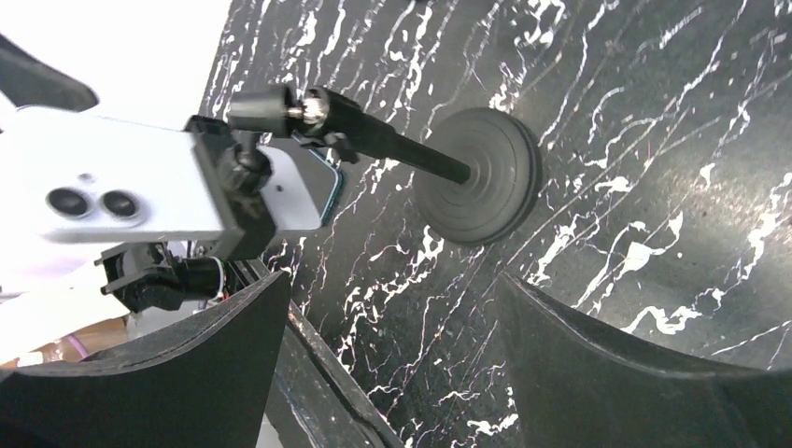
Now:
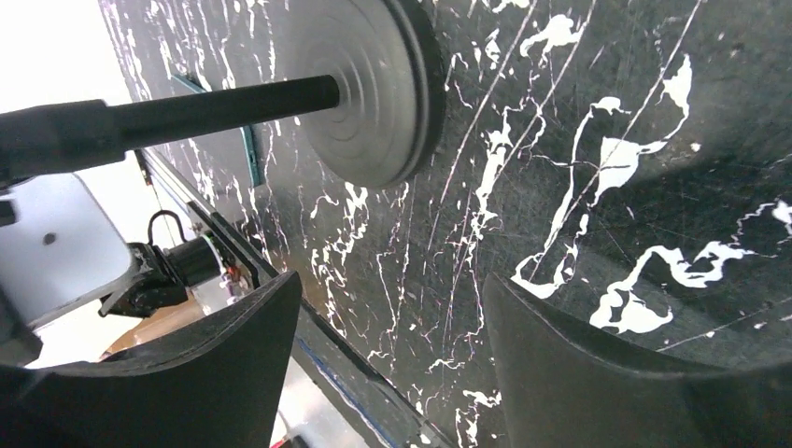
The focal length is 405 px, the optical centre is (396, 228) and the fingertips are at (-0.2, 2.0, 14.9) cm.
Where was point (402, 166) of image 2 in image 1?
[495, 232]
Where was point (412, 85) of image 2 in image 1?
[526, 186]
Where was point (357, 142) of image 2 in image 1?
[465, 209]
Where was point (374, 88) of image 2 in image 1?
[499, 180]
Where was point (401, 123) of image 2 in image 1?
[508, 206]
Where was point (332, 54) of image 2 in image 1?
[476, 154]
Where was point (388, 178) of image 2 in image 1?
[477, 238]
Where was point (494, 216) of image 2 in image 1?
[547, 278]
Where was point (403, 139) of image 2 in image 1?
[505, 215]
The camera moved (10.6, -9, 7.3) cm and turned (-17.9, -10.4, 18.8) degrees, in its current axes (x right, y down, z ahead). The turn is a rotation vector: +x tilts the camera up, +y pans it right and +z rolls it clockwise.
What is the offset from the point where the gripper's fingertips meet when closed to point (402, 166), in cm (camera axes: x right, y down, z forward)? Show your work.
Same point in image 1: (495, 232)
Lens distortion: small
Without the rotation = (495, 232) rotated by (17.9, 10.4, -18.8) degrees = (559, 49)
Parallax in x = 559 - 402 = 157 px
Pixels from centre = 559 - 396 = 163 px
Depth = (focal length · move right - pixels from centre · move ahead) / parallax = (405 · 10.6 - 163 · 7.3) / 157 = (4293 - 1189.9) / 157 = 3103.1 / 157 = 19.8 cm
Right of the camera = (x - centre x) · depth / focal length = (402 - 396) · 19.8 / 405 = 0.3 cm
Down from the camera = (y - centre y) · depth / focal length = (166 - 228) · 19.8 / 405 = -3.0 cm
Offset = (right, down, depth) - fingertips = (0.3, -3.0, 19.8) - (-0.2, 2.0, 14.9) = (0.5, -5.0, 4.9) cm
Between the fingers? no
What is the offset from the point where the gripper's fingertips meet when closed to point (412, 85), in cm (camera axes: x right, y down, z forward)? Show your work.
Same point in image 1: (526, 186)
Lens distortion: small
Without the rotation = (526, 186) rotated by (17.9, 10.4, -18.8) degrees = (584, -21)
Parallax in x = 584 - 412 = 172 px
Pixels from centre = 584 - 396 = 188 px
Depth = (focal length · move right - pixels from centre · move ahead) / parallax = (405 · 10.6 - 188 · 7.3) / 172 = (4293 - 1372.4) / 172 = 2920.6 / 172 = 17.0 cm
Right of the camera = (x - centre x) · depth / focal length = (412 - 396) · 17.0 / 405 = 0.7 cm
Down from the camera = (y - centre y) · depth / focal length = (85 - 228) · 17.0 / 405 = -6.0 cm
Offset = (right, down, depth) - fingertips = (0.7, -6.0, 17.0) - (-0.2, 2.0, 14.9) = (0.9, -8.0, 2.1) cm
Between the fingers? no
